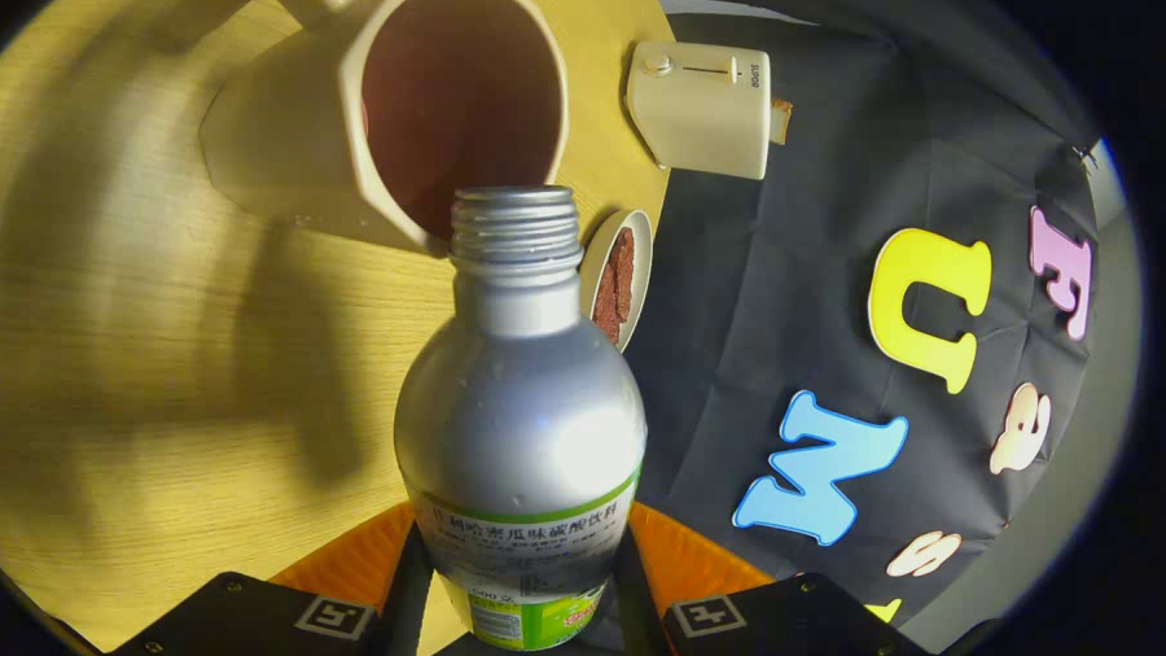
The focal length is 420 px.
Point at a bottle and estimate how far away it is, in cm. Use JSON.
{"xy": [520, 406], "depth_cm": 8.1}
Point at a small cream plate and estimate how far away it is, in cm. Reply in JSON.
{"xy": [600, 248], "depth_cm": 44.1}
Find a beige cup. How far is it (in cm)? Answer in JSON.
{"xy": [398, 105], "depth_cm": 15.6}
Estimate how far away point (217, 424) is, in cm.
16.6
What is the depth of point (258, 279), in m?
0.173
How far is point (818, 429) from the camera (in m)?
0.621
